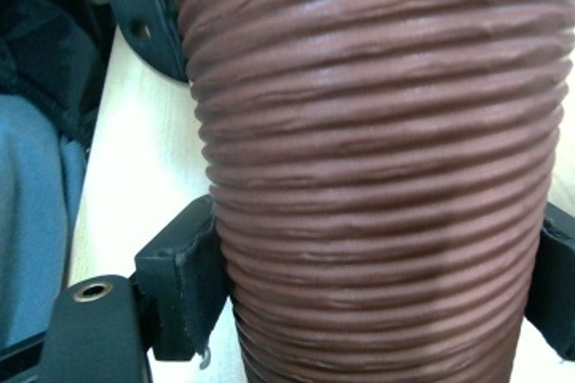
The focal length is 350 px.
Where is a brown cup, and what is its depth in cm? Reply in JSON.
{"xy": [380, 112], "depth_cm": 4.6}
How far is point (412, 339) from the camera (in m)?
0.06
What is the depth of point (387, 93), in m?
0.05
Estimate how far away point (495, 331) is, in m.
0.06
